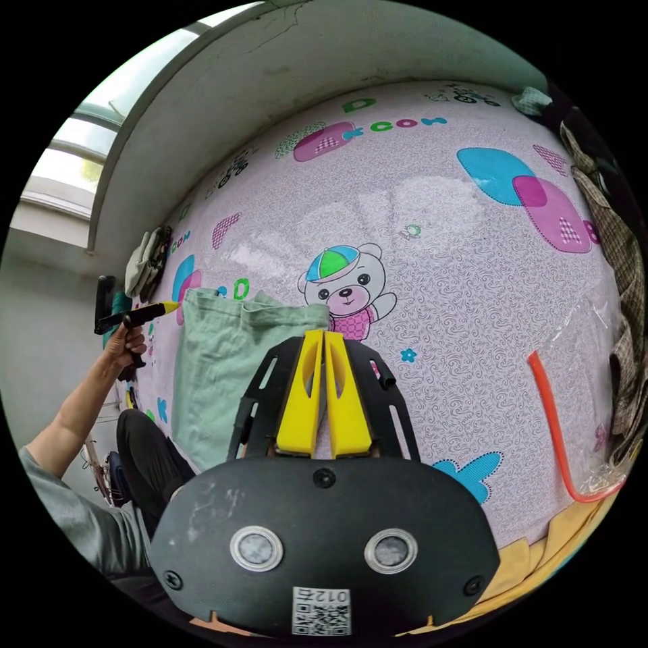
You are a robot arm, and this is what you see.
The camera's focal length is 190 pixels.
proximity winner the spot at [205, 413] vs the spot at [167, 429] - the spot at [205, 413]
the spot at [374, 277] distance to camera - 8.4 inches
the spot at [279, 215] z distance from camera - 11.7 inches
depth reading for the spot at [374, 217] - 8.7 inches
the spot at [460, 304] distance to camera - 6.7 inches
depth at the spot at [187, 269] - 17.3 inches
